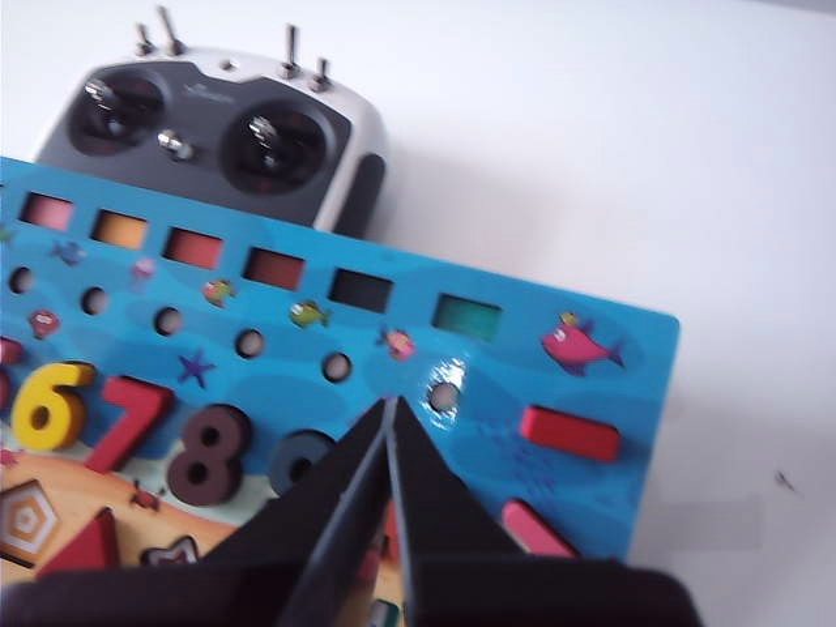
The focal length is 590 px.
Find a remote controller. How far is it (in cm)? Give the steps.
Pixel: (210, 124)
Opposite edges: (86, 75), (384, 146)
Size in the image = sqrt((384 - 86)^2 + (146 - 75)^2) = 306 px
Physical size: about 16.2 cm
Depth = focal length * physical size / size in the image = 590 * 16.2 / 306 = 31.2 cm
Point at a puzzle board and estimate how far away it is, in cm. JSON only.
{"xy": [575, 406], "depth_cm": 22.3}
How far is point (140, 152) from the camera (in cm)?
29.2
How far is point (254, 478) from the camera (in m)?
0.24
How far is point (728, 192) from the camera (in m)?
0.32
